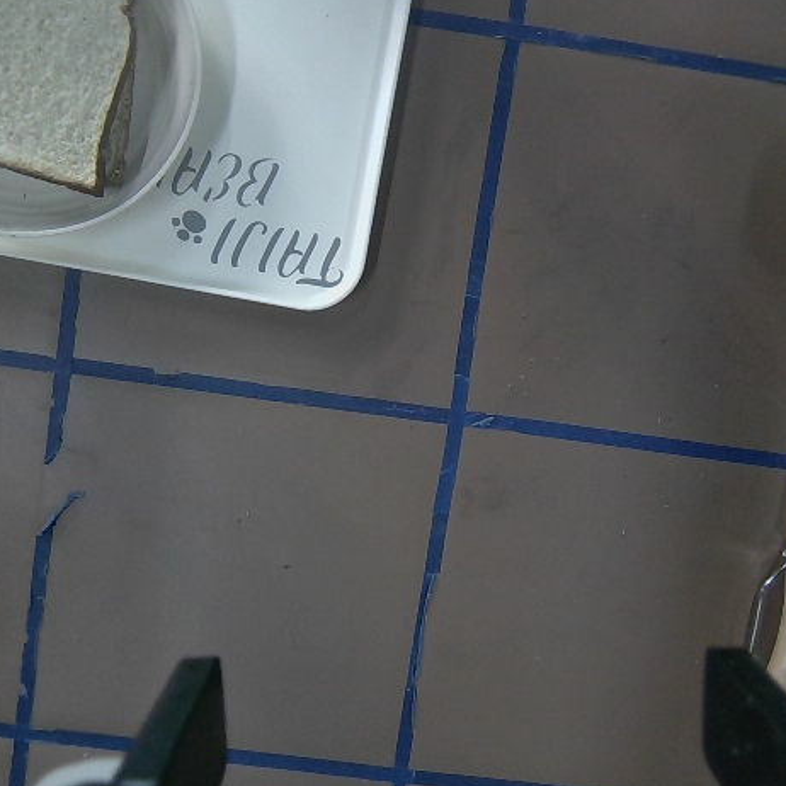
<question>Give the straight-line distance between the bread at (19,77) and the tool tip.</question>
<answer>16.5 inches</answer>
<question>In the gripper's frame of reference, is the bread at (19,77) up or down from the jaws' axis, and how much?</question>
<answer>up 7.7 inches</answer>
